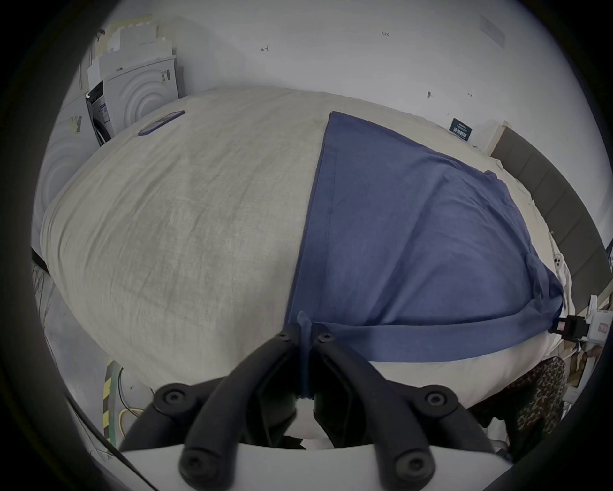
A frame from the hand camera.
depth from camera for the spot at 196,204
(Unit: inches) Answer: The depth is 6.6 inches.
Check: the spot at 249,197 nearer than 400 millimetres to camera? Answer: yes
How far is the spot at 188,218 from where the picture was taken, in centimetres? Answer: The camera is 15.7 centimetres from the spot at 188,218.
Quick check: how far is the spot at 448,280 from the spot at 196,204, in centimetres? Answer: 27.5 centimetres
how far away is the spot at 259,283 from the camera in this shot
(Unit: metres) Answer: It's 0.131 metres away.
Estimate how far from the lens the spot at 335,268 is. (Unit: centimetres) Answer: It's about 14.4 centimetres away.
